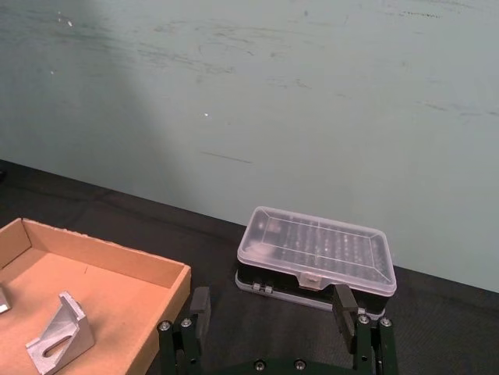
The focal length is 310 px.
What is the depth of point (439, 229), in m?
0.61
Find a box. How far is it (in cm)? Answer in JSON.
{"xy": [293, 254], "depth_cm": 31.3}
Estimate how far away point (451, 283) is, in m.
0.36
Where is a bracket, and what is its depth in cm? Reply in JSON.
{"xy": [68, 327], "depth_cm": 25.9}
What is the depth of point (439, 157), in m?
0.55
